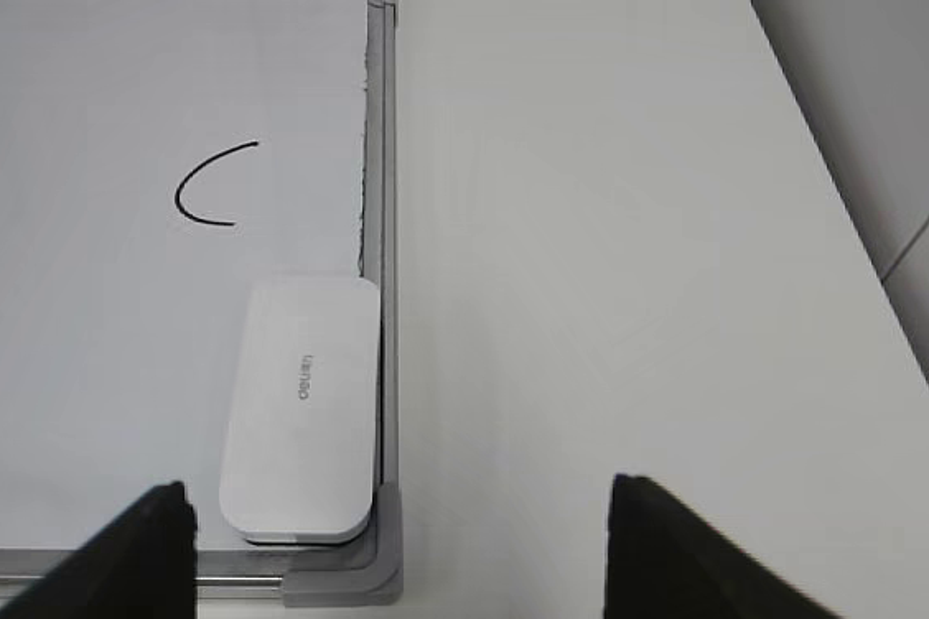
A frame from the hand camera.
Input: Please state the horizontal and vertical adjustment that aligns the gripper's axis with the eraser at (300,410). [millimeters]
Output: left 39, down 86
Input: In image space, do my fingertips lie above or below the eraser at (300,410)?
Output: below
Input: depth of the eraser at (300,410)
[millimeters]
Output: 343
